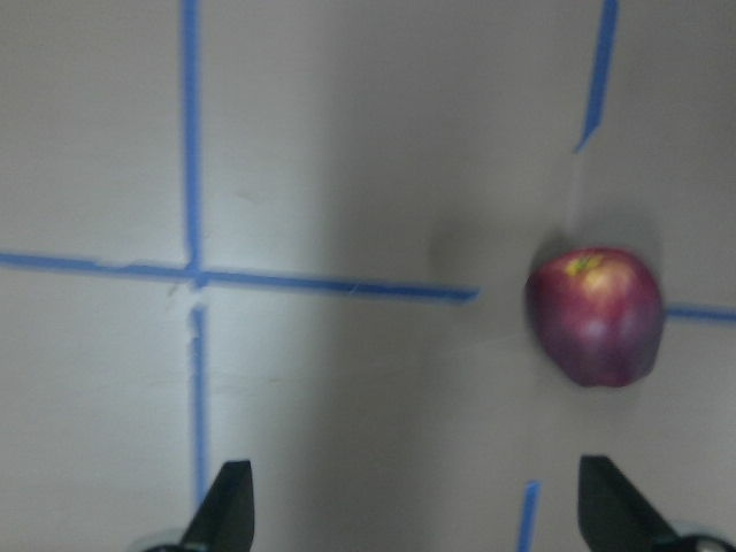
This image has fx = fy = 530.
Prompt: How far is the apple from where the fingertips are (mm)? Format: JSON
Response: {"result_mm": 175}

